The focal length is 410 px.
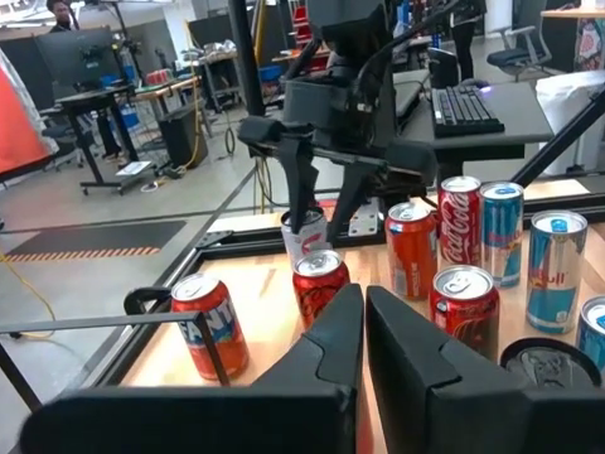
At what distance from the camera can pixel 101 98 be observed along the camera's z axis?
410.9 centimetres

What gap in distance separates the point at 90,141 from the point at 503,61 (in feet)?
15.10

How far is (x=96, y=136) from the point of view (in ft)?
16.64

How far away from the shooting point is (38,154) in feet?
17.04

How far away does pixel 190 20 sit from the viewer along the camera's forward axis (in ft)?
17.24

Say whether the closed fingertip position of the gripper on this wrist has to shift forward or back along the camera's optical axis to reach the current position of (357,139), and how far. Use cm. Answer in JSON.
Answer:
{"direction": "forward", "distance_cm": 25.1}

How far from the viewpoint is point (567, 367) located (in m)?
0.23

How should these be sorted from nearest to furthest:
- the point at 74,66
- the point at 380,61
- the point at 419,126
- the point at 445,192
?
the point at 380,61 → the point at 445,192 → the point at 419,126 → the point at 74,66

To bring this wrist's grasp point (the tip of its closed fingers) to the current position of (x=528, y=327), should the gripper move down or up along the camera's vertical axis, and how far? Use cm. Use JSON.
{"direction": "down", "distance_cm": 9.9}

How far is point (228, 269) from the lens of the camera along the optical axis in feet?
2.41

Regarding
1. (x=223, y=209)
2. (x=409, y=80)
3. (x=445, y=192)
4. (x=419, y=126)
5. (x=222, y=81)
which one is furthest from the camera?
(x=222, y=81)

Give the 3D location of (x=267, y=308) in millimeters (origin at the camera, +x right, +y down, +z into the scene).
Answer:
(-51, 121, 611)

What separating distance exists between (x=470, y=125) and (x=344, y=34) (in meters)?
0.73

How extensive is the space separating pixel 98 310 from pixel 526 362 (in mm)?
2521

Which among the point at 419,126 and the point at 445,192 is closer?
the point at 445,192

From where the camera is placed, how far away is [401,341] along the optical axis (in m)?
0.07

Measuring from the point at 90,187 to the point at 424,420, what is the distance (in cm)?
521.8

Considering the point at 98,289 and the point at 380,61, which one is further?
the point at 98,289

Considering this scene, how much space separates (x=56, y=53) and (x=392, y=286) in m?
4.29

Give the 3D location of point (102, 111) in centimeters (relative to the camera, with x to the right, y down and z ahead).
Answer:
(-217.0, -125.5, 456.8)

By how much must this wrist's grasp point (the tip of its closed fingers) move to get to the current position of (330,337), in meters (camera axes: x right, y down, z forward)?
(-0.011, 0.000, -0.035)

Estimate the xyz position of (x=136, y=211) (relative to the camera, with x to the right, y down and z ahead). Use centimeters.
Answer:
(-148.3, -14.0, 375.4)

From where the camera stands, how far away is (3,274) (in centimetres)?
306.9

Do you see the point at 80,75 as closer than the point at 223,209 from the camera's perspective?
No

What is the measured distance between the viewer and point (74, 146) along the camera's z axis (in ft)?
18.44

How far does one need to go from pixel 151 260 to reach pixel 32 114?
11.644ft

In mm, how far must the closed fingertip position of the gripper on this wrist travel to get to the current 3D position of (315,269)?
340
